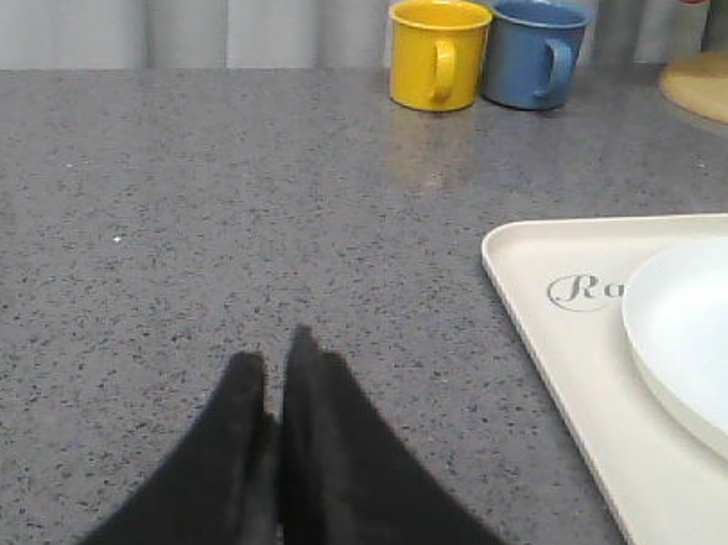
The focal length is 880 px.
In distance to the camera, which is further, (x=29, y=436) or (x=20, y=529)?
(x=29, y=436)

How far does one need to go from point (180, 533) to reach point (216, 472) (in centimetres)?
1.3

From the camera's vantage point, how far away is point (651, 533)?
335 millimetres

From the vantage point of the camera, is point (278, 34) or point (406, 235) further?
point (278, 34)

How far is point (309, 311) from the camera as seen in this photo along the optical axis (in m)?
0.438

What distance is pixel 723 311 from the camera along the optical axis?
1.497 ft

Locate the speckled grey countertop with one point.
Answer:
[38,273]

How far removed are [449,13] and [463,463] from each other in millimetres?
421

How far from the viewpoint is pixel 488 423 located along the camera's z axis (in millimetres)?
379

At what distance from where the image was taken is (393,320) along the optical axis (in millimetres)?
437

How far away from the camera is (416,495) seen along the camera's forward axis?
8.5 cm

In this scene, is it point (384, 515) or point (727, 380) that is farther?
point (727, 380)

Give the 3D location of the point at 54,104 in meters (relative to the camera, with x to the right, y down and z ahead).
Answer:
(-0.234, -0.126, 0.644)

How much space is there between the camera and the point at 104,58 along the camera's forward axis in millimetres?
705

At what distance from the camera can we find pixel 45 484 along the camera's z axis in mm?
332

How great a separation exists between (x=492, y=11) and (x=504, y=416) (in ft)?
1.232

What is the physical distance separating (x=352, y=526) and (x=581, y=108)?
25.70 inches

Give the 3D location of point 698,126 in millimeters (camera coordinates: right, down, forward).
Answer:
(245, -109, 670)
